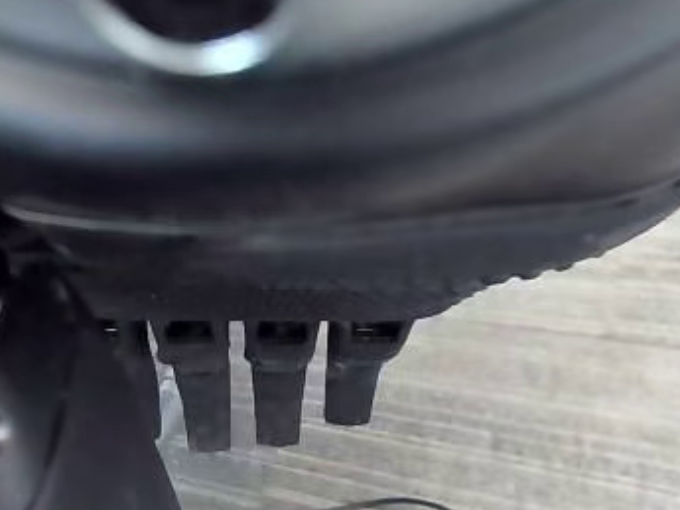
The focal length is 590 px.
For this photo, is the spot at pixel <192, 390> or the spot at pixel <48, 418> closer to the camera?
The spot at pixel <48, 418>.
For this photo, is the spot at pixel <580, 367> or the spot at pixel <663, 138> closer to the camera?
The spot at pixel <663, 138>.
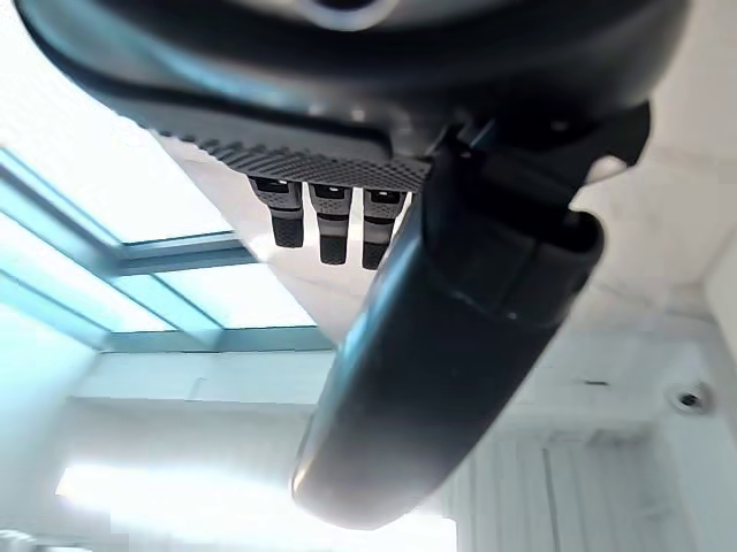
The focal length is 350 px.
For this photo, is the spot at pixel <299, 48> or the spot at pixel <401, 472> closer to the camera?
The spot at pixel <299, 48>.
